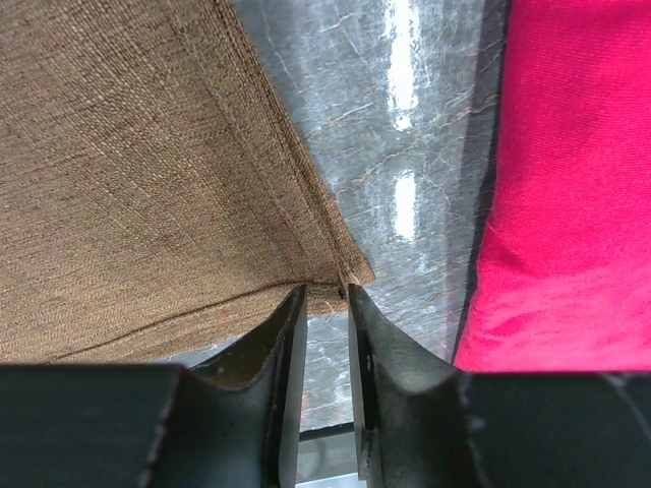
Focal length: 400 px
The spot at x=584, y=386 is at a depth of 33 mm.
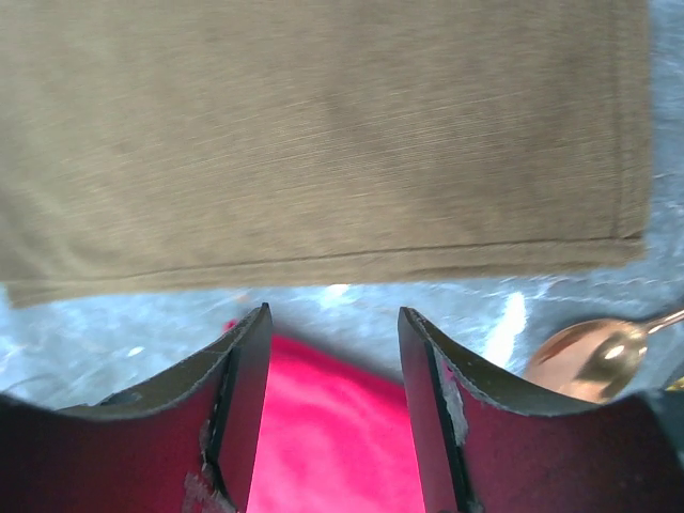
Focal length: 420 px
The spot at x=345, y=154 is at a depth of 205 mm.
